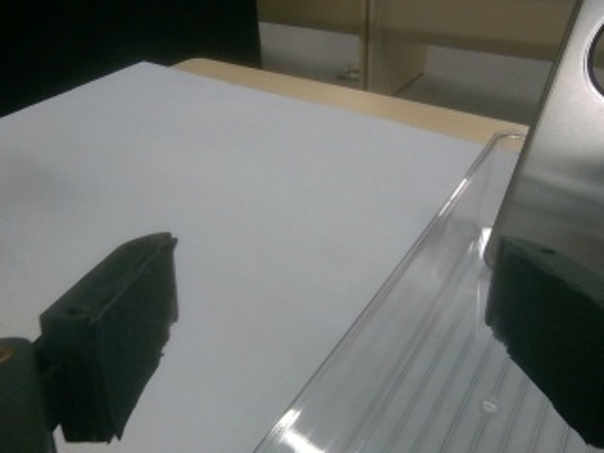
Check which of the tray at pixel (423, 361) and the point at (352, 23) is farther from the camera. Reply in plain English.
Between the tray at pixel (423, 361) and the point at (352, 23), the greater distance from the camera belongs to the point at (352, 23).
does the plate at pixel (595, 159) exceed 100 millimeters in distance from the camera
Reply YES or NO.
YES
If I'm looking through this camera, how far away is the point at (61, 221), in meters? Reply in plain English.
The estimated depth of the point at (61, 221) from the camera is 0.331 meters.
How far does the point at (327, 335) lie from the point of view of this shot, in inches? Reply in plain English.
The estimated depth of the point at (327, 335) from the camera is 8.9 inches.
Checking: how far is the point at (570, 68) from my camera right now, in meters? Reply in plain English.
From where the picture was taken, the point at (570, 68) is about 0.213 meters away.
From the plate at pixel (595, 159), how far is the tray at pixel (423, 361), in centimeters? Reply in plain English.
The Euclidean distance from the plate at pixel (595, 159) to the tray at pixel (423, 361) measures 13.6 centimeters.
